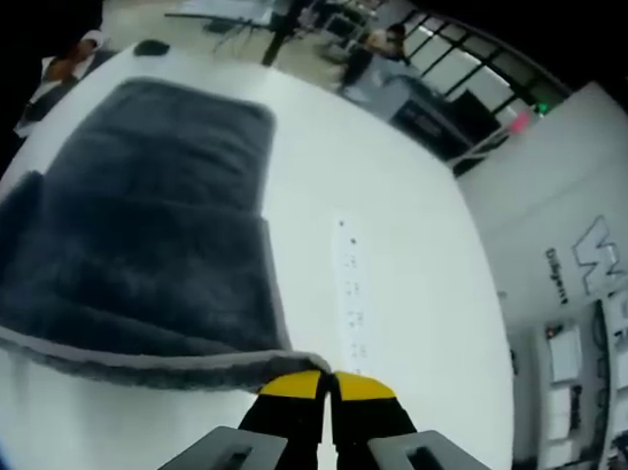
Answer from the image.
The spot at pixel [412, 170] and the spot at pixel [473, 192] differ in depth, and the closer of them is the spot at pixel [412, 170].
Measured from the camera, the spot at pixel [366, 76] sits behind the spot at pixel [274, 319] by 191.8 centimeters.
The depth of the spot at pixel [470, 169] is 221.3 centimeters.
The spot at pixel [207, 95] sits 35.2 centimeters from the camera.
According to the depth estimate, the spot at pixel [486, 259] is 64.2 centimeters from the camera.
